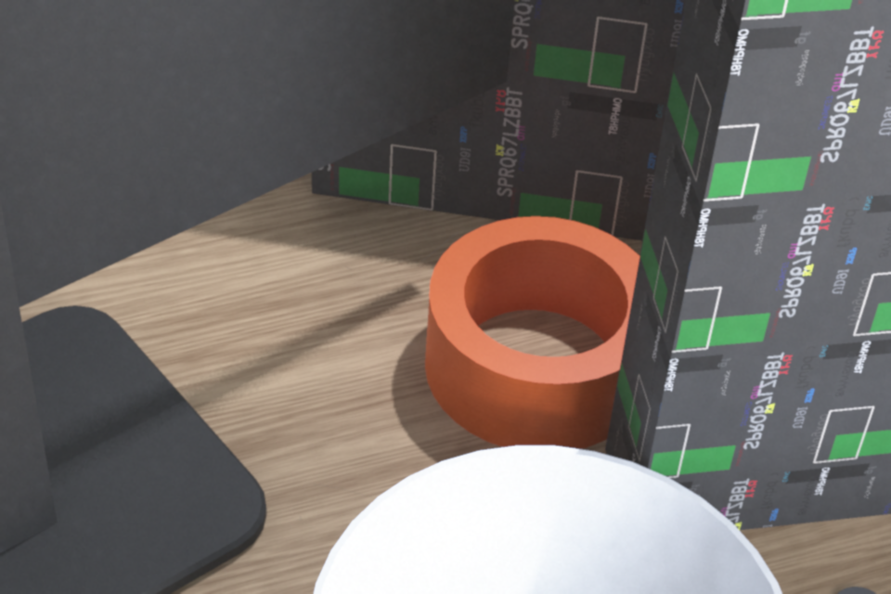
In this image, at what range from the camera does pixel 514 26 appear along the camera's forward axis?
821 mm

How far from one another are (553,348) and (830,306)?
198mm

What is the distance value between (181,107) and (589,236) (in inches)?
9.18

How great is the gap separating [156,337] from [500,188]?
191mm

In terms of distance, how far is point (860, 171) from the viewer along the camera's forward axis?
626 mm

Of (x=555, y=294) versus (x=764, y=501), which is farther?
(x=555, y=294)

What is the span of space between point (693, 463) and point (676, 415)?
0.115ft

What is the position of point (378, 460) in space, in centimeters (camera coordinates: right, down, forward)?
(-3.1, 7.4, 79.3)

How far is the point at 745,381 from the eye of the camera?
70.1 centimetres

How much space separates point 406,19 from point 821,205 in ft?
0.665

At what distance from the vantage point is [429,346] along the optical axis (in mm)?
813

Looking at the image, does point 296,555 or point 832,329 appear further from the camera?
point 296,555

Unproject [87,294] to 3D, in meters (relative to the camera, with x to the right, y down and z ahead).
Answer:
(-0.176, -0.001, 0.858)

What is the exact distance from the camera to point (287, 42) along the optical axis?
0.700 meters

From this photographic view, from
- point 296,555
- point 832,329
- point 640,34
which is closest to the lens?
point 832,329

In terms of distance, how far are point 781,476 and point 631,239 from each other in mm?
193

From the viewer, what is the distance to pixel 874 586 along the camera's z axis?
2.487 ft

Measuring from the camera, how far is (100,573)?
2.397 feet

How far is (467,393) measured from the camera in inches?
31.16

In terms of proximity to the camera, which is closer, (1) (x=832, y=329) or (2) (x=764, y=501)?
(1) (x=832, y=329)

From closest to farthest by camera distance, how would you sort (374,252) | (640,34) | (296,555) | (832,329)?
(832,329) < (296,555) < (640,34) < (374,252)

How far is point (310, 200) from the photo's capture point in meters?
0.913

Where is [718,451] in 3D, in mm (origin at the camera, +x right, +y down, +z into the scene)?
(114, 65, 731)
